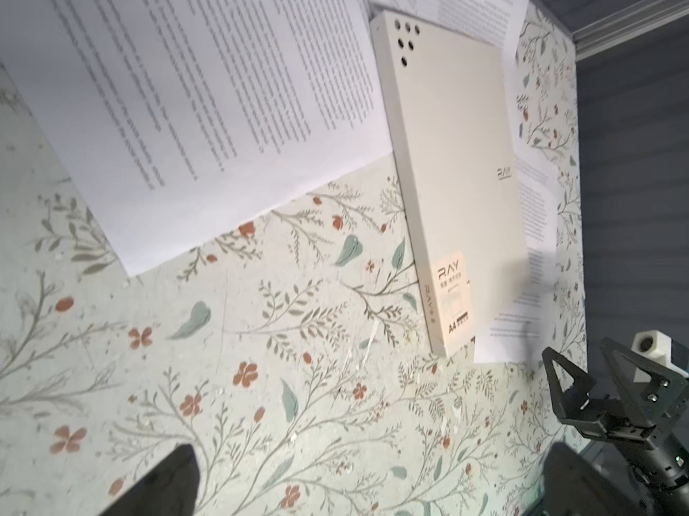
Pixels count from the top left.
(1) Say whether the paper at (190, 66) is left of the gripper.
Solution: yes
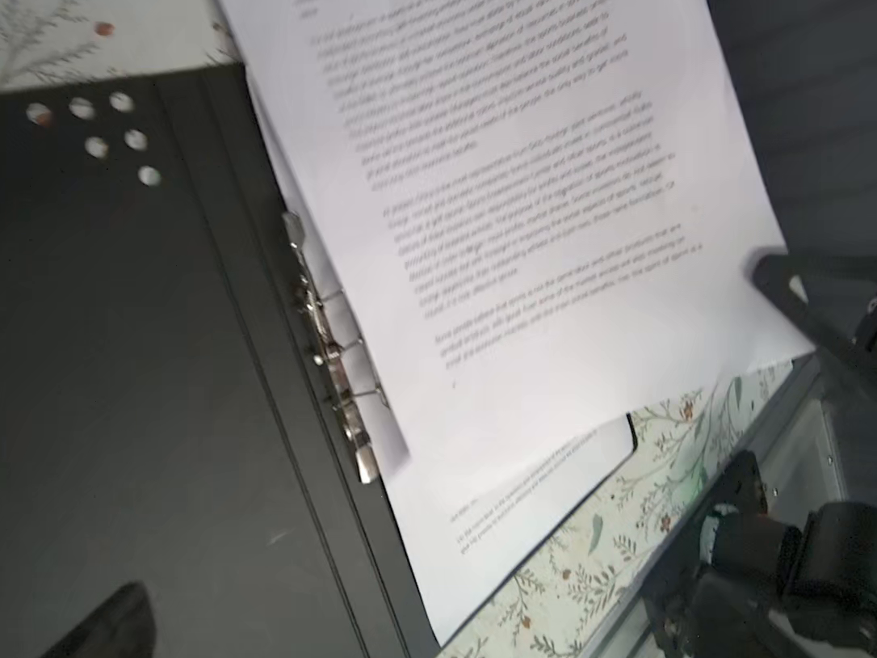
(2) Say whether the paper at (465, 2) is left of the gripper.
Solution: no
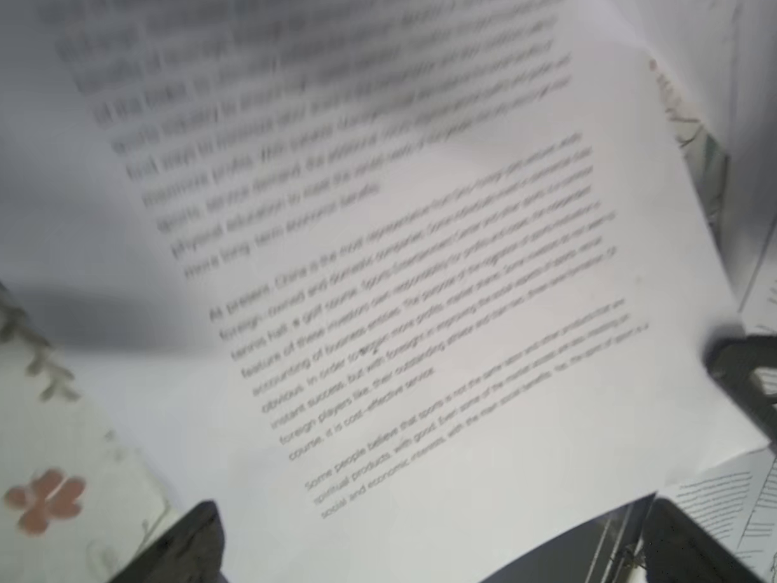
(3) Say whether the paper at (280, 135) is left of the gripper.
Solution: yes
